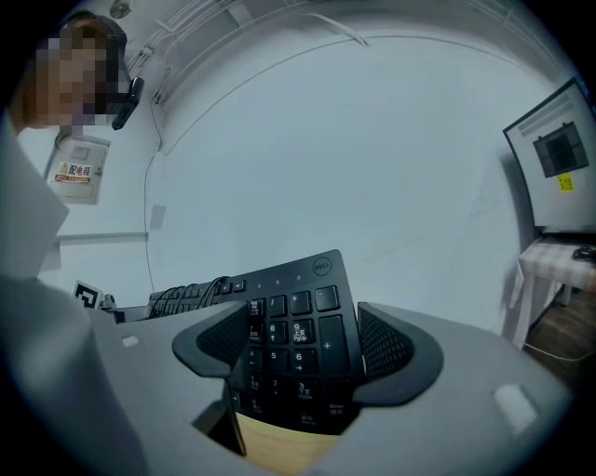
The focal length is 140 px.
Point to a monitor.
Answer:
(557, 157)

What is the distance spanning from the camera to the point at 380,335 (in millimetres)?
61

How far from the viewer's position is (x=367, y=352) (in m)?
0.070

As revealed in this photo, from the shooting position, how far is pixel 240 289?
11.1 cm

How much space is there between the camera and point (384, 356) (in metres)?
0.053

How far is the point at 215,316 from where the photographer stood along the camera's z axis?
0.210 ft

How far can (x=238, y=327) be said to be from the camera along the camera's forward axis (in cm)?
8.2

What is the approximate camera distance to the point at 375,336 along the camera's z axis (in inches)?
2.56
